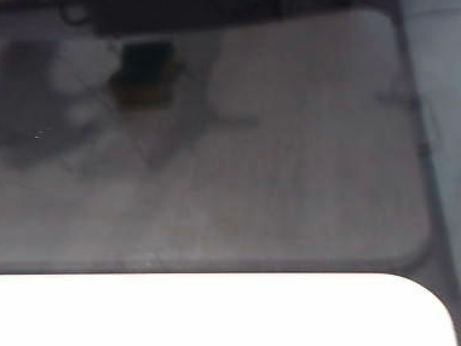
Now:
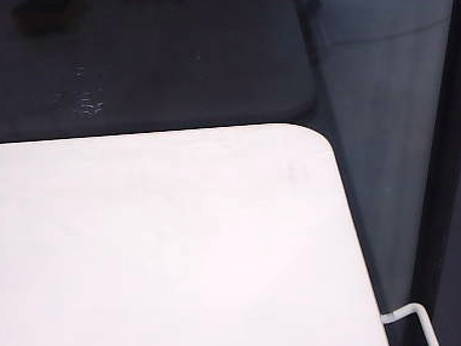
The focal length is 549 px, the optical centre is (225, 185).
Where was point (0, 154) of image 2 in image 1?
[110, 293]
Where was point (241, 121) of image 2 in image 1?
[351, 266]
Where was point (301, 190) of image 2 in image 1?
out of view
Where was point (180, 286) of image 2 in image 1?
out of view
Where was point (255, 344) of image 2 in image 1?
out of view
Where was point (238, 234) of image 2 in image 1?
out of view
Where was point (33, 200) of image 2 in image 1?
out of view
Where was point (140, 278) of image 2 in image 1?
out of view
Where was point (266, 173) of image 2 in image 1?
out of view
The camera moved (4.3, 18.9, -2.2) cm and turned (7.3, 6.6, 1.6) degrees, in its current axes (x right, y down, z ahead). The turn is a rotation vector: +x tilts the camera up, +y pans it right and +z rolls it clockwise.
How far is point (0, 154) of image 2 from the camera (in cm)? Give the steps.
Same point in image 1: (110, 293)
Lens distortion: small
With the camera's turn undone = (110, 293) rotated by (-7.3, -6.6, -1.6) degrees = (41, 377)
Shift in y = 377 - 154 = 223 px
Pixels from centre = 377 - 185 = 192 px
Depth = (focal length * move down - pixels from centre * move ahead) / shift = (549 * 18.9 - 192 * (-2.2)) / 223 = (10376.1 - (-422.4)) / 223 = 10798.5 / 223 = 48.4 cm
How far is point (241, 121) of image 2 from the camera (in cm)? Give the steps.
Same point in image 1: (351, 266)
Lens distortion: small
With the camera's turn undone = (351, 266) rotated by (-7.3, -6.6, -1.6) degrees = (291, 334)
Shift in y = 334 - 121 = 213 px
Pixels from centre = 334 - 185 = 149 px
Depth = (focal length * move down - pixels from centre * move ahead) / shift = (549 * 18.9 - 149 * (-2.2)) / 213 = (10376.1 - (-327.8)) / 213 = 10703.9 / 213 = 50.3 cm
